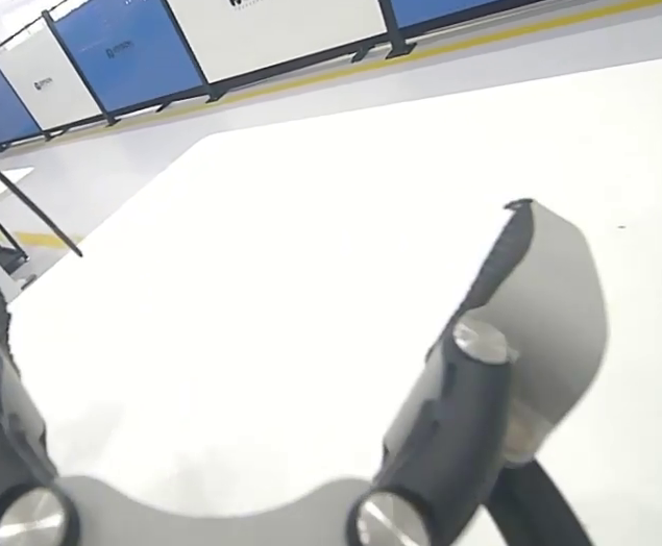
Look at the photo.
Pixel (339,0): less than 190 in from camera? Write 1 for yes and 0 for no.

1

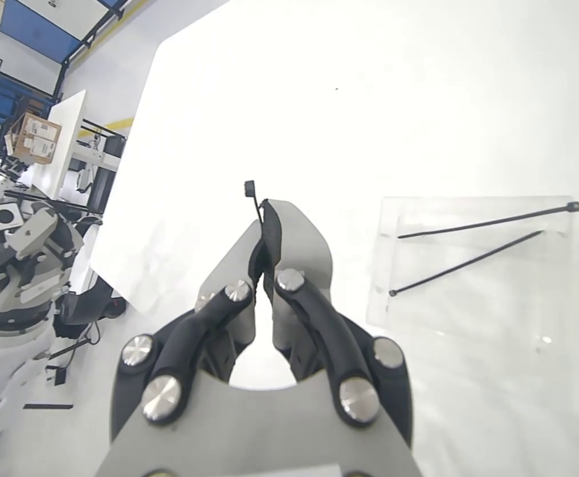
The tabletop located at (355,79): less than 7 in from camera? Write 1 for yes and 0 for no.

0

